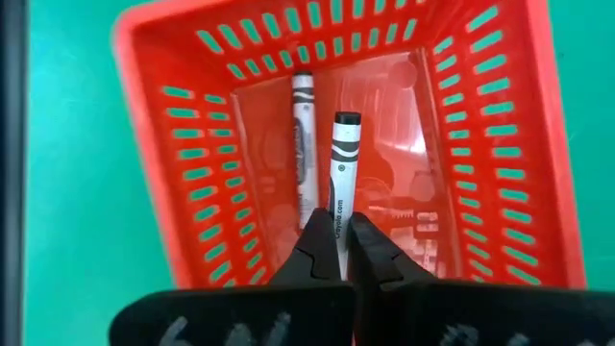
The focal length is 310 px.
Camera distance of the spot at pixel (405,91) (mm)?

~140mm

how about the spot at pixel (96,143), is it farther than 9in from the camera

no

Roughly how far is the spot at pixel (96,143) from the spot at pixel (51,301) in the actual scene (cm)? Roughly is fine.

~8cm

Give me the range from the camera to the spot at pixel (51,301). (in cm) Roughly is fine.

~15cm

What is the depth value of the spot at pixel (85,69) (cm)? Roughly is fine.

~15cm

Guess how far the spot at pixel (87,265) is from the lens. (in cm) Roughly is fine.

~15cm

